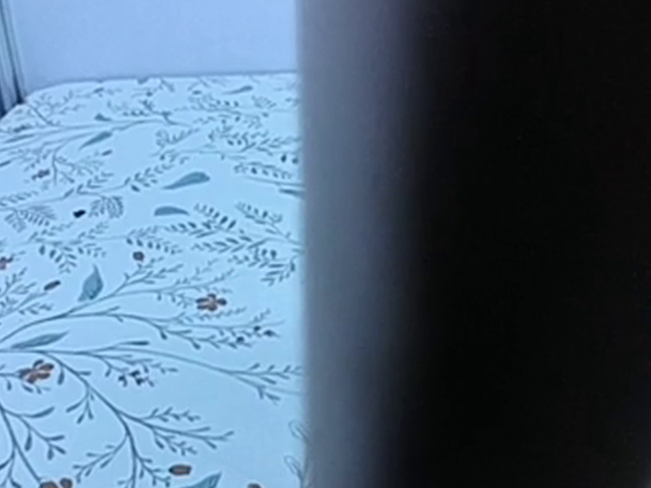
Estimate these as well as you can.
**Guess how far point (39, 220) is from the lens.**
~409 millimeters

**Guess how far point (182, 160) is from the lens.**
~471 millimeters

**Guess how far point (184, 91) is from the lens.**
~589 millimeters

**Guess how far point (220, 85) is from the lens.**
~592 millimeters

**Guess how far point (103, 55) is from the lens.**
~623 millimeters

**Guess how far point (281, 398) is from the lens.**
~275 millimeters

